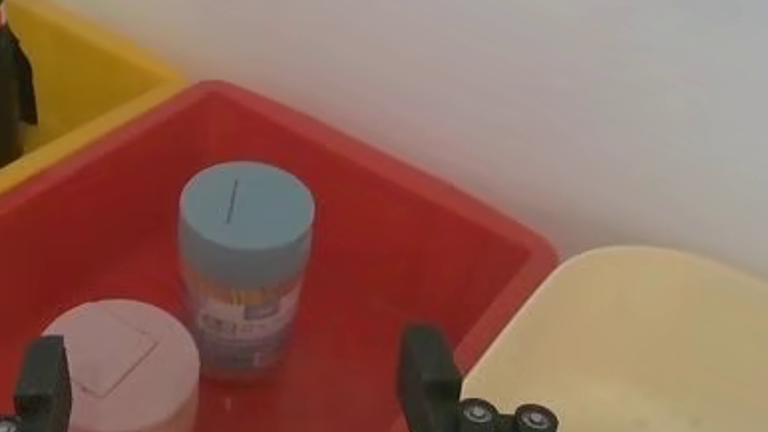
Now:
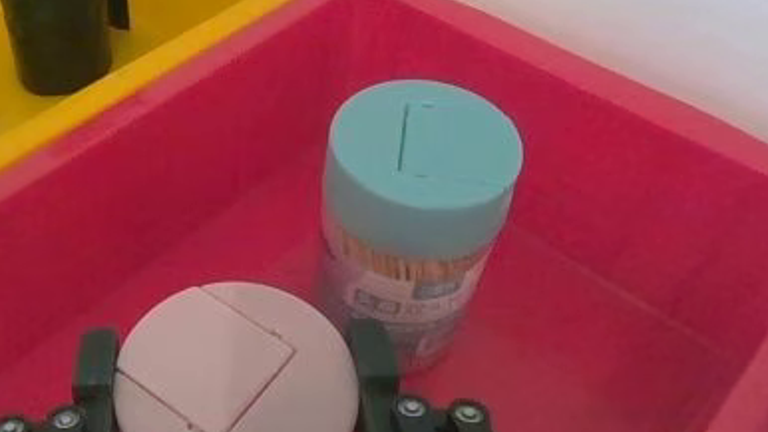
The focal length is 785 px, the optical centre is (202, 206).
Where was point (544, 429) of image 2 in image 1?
[350, 420]
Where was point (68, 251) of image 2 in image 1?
out of view
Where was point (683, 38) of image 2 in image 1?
[446, 132]
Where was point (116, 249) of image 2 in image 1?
[24, 294]
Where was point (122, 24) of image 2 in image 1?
[30, 120]
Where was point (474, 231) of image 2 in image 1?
[281, 266]
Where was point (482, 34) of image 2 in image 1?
[300, 129]
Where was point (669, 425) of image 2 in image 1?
hidden
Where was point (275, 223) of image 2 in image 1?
[152, 276]
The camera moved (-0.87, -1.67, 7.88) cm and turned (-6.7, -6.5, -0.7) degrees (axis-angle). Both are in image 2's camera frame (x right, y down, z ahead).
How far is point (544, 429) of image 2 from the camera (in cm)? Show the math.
In image 1: (350, 420)
Lens distortion: small
With the camera's turn undone = (350, 420) rotated by (6.7, 6.5, 0.7) degrees = (438, 331)
Parallax in x = 438 - 544 = -106 px
Pixels from centre = 438 - 202 = 236 px
Depth = (focal length * move right - pixels from centre * move ahead) / parallax = (785 * (-0.87) - 236 * 7.88) / (-106) = (-682.95 - 1859.68) / (-106) = -2542.63 / (-106) = 24.0 cm
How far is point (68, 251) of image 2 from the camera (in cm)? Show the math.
In image 1: out of view, so can't triangulate
Depth by eye: about 23.8 cm
